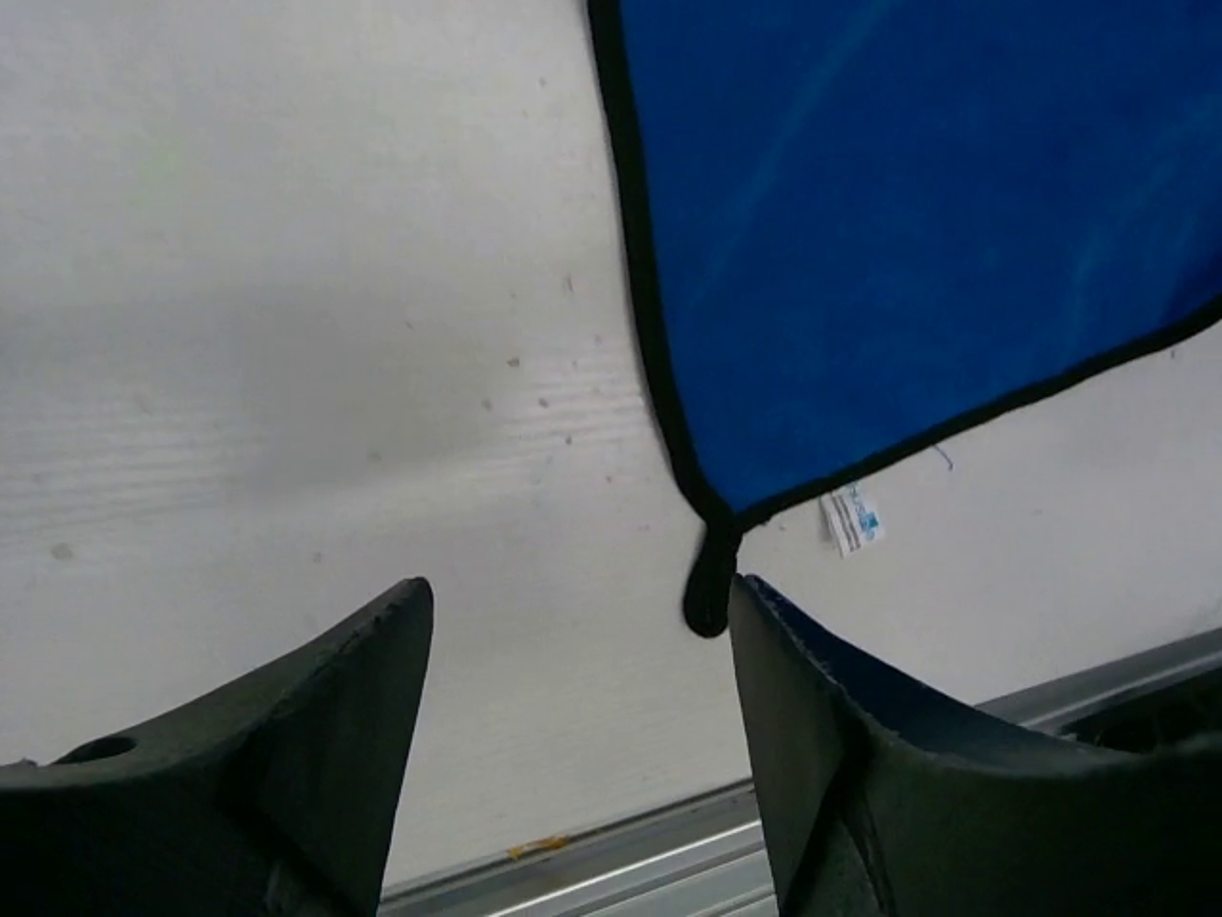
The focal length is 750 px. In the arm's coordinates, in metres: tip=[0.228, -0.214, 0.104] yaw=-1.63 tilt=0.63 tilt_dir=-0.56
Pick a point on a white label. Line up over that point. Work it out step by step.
White label: at (850, 514)
Spot straight below the gripper: (491, 455)
Gap right in the image: about 0.142 m
Gap up in the image: about -0.039 m
Image right, in the arm's axes = (cos(yaw), sin(yaw)) = (cos(-1.63), sin(-1.63)) = (-0.059, -0.998)
Image up, in the arm's axes = (-sin(yaw), cos(yaw)) = (0.998, -0.059)
Move = gap right * image right + gap up * image up = 0.142 * (-0.059, -0.998) + (-0.039) * (0.998, -0.059) = (-0.047, -0.139) m
Goal = tip + move = (0.228, -0.214) + (-0.047, -0.139) = (0.181, -0.353) m
Length of the move = sqrt((-0.047)^2 + (-0.139)^2) = 0.147 m
Lined up before the move (within 0.02 m)? 0.147 >= 0.02, so no
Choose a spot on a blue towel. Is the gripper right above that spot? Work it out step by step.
Blue towel: at (909, 218)
Spot straight below the gripper: (491, 455)
Gap right in the image: about 0.153 m
Gap up in the image: about 0.074 m
Image right, in the arm's axes = (cos(yaw), sin(yaw)) = (cos(-1.63), sin(-1.63)) = (-0.059, -0.998)
Image up, in the arm's axes = (-sin(yaw), cos(yaw)) = (0.998, -0.059)
Move = gap right * image right + gap up * image up = 0.153 * (-0.059, -0.998) + 0.074 * (0.998, -0.059) = (0.065, -0.157) m
Goal = tip + move = (0.228, -0.214) + (0.065, -0.157) = (0.293, -0.371) m
Length of the move = sqrt(0.065^2 + (-0.157)^2) = 0.170 m
Lined up (within 0.02 m)? 0.170 >= 0.02, so no
